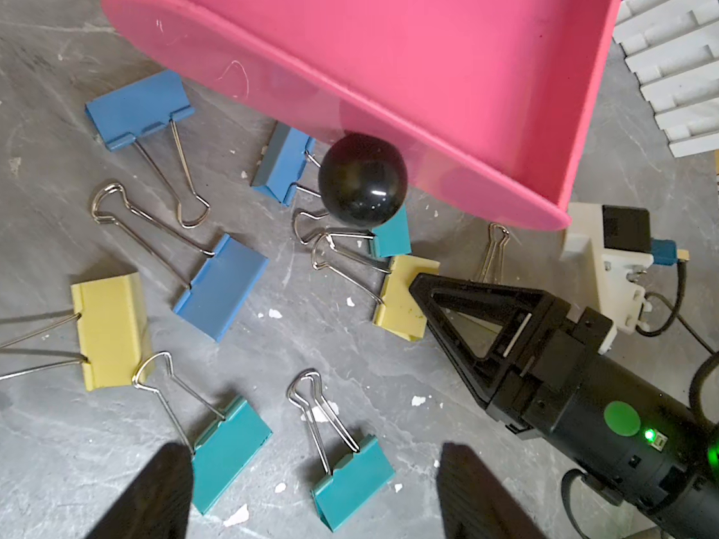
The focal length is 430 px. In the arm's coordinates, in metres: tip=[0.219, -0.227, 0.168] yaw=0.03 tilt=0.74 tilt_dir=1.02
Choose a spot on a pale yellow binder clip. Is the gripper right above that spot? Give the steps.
Pale yellow binder clip: at (110, 307)
Going straight down, the gripper lands at: (178, 358)
Offset right in the picture ≈ -0.036 m
Offset up in the picture ≈ 0.028 m
Picture right, in the arm's axes = (cos(yaw), sin(yaw)) = (cos(0.03), sin(0.03)) = (1.000, 0.030)
Picture up, in the arm's axes = (-sin(yaw), cos(yaw)) = (-0.030, 1.000)
Move = offset right · picture right + offset up · picture up = -0.036 · (1.000, 0.030) + 0.028 · (-0.030, 1.000) = (-0.037, 0.027) m
Target = tip + move = (0.219, -0.227) + (-0.037, 0.027) = (0.182, -0.200) m
Distance to move = √((-0.037)² + 0.027²) = 0.046 m
Lined up (within 0.02 m)? 0.046 ≥ 0.02, so no
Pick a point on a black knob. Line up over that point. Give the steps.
Black knob: at (363, 176)
Going straight down, the gripper lands at: (178, 358)
Offset right in the picture ≈ 0.031 m
Offset up in the picture ≈ 0.070 m
Picture right, in the arm's axes = (cos(yaw), sin(yaw)) = (cos(0.03), sin(0.03)) = (1.000, 0.030)
Picture up, in the arm's axes = (-sin(yaw), cos(yaw)) = (-0.030, 1.000)
Move = offset right · picture right + offset up · picture up = 0.031 · (1.000, 0.030) + 0.070 · (-0.030, 1.000) = (0.029, 0.071) m
Target = tip + move = (0.219, -0.227) + (0.029, 0.071) = (0.248, -0.156) m
Distance to move = √(0.029² + 0.071²) = 0.077 m
Lined up already (within 0.02 m)? 0.077 ≥ 0.02, so no
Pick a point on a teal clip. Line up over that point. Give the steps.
Teal clip: at (238, 433)
Going straight down, the gripper lands at: (178, 358)
Offset right in the picture ≈ 0.031 m
Offset up in the picture ≈ -0.037 m
Picture right, in the arm's axes = (cos(yaw), sin(yaw)) = (cos(0.03), sin(0.03)) = (1.000, 0.030)
Picture up, in the arm's axes = (-sin(yaw), cos(yaw)) = (-0.030, 1.000)
Move = offset right · picture right + offset up · picture up = 0.031 · (1.000, 0.030) + (-0.037) · (-0.030, 1.000) = (0.032, -0.036) m
Target = tip + move = (0.219, -0.227) + (0.032, -0.036) = (0.251, -0.263) m
Distance to move = √(0.032² + (-0.036)²) = 0.048 m
Lined up already (within 0.02 m)? 0.048 ≥ 0.02, so no
